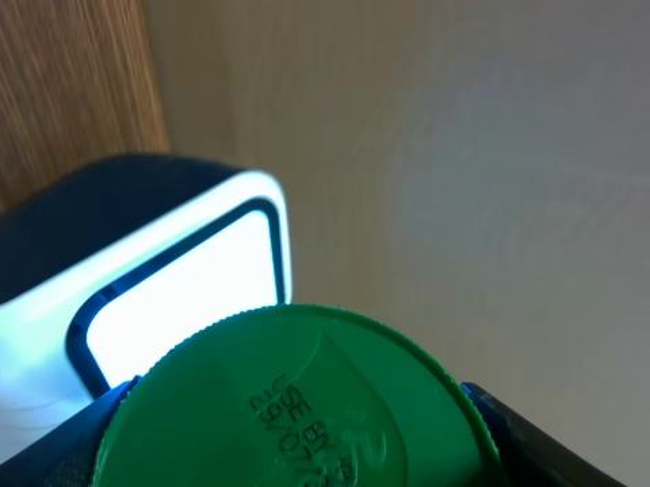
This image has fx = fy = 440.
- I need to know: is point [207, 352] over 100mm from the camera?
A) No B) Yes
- A
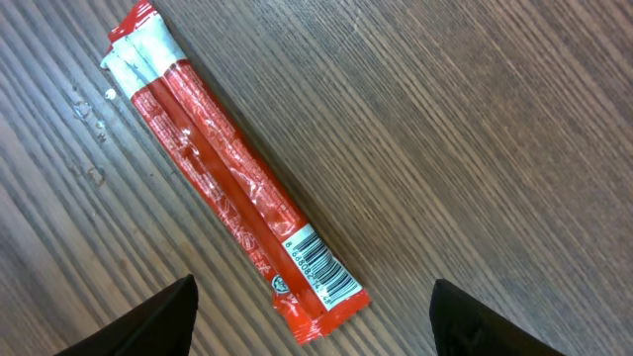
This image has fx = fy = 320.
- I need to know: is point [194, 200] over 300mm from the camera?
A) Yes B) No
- B
